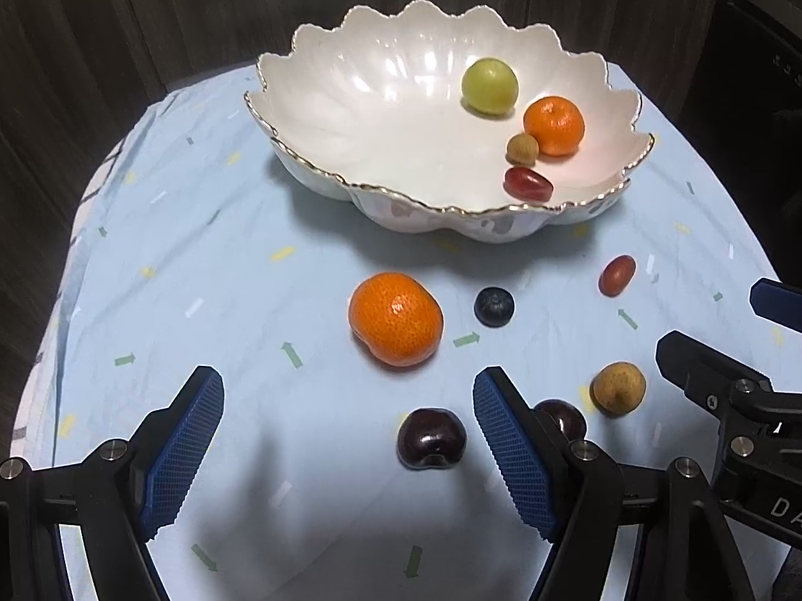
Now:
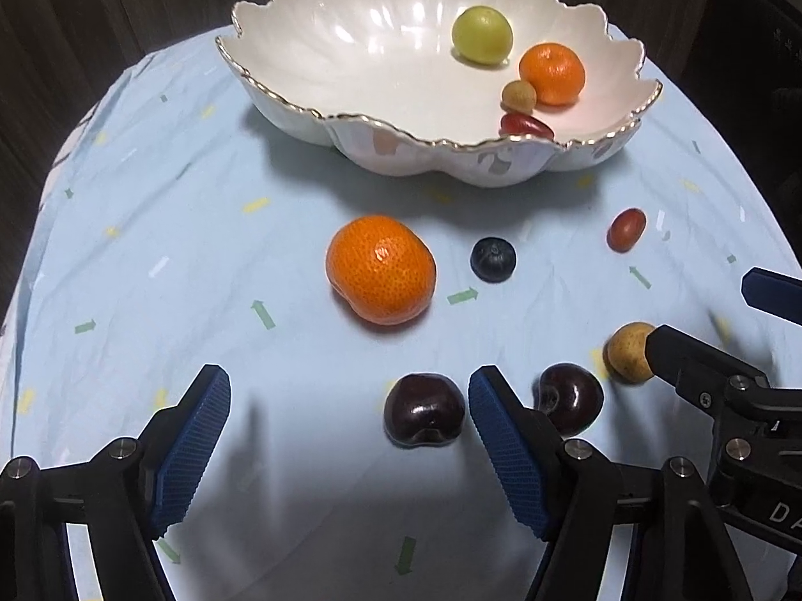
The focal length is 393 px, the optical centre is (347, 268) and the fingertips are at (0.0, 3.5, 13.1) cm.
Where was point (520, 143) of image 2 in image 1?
[518, 212]
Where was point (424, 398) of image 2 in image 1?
[431, 429]
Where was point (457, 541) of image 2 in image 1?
[458, 551]
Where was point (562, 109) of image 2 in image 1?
[562, 159]
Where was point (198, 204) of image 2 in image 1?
[229, 250]
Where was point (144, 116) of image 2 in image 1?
[171, 158]
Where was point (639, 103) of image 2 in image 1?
[632, 159]
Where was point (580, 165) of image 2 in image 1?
[575, 219]
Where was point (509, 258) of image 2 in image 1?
[508, 306]
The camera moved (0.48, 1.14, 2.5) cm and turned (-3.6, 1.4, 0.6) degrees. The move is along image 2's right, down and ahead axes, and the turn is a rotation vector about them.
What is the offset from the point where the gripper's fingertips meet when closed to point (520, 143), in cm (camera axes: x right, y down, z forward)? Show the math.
Same point in image 1: (518, 212)
Lens distortion: too large to triangulate
Depth: about 12.9 cm
Right of the camera: about 6.3 cm
Down from the camera: about -4.6 cm
From the fingertips = (right, down, depth) - fingertips = (6.3, -4.6, 12.9) - (0.0, 3.5, 13.1) = (6.3, -8.1, -0.2) cm
Would the fingertips close on that exact spot? no
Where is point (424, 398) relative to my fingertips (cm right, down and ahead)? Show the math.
Same point in image 1: (431, 429)
Lens distortion: small
Without the rotation = (431, 429) rotated by (3.6, -1.4, -0.6) degrees = (421, 399)
Shift in x = 421 - 424 = -3 px, too small to triangulate
Depth: about 12.9 cm
Right of the camera: about 2.7 cm
Down from the camera: about 4.5 cm
From the fingertips = (right, down, depth) - fingertips = (2.7, 4.5, 12.9) - (0.0, 3.5, 13.1) = (2.7, 1.0, -0.2) cm
Would the fingertips close on that exact spot? maybe
